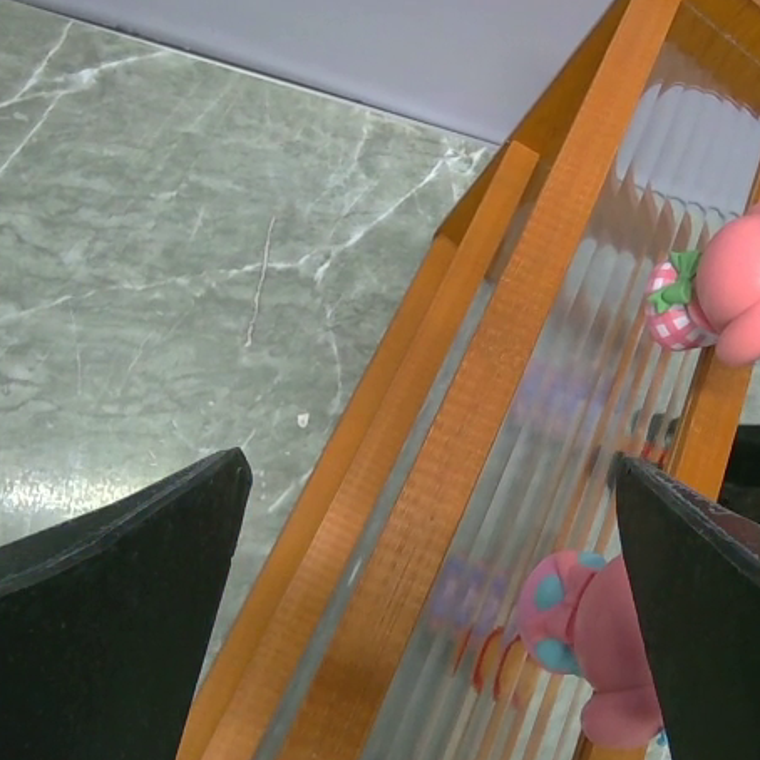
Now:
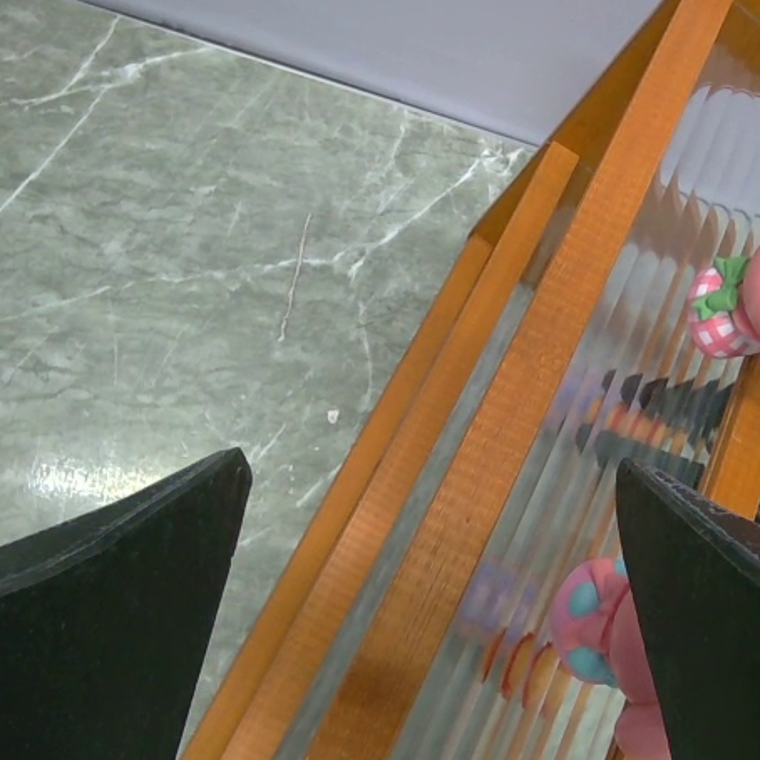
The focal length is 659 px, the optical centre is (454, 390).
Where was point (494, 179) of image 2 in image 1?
[458, 179]
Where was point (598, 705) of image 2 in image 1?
[568, 695]
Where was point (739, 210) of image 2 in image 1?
[694, 202]
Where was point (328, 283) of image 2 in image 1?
[294, 287]
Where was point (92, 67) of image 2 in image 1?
[46, 73]
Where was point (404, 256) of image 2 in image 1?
[370, 258]
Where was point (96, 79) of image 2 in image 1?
[49, 85]
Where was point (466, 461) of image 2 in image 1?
[429, 459]
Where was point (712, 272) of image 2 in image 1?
[667, 266]
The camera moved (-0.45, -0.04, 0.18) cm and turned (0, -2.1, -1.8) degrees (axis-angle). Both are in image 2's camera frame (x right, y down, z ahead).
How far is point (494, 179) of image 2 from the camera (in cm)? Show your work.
Match in image 1: (458, 179)
Lens distortion: small
With the camera's turn undone = (458, 179) rotated by (0, 2.1, 1.8) degrees = (489, 179)
Shift in x = 489 - 494 = -5 px, too small to triangulate
Depth by eye ≈ 56.9 cm
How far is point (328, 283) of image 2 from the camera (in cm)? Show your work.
Match in image 1: (294, 287)
Lens distortion: small
With the camera's turn undone = (294, 287) rotated by (0, 2.1, 1.8) degrees = (323, 283)
Shift in x = 323 - 328 = -5 px, too small to triangulate
Depth by eye ≈ 50.0 cm
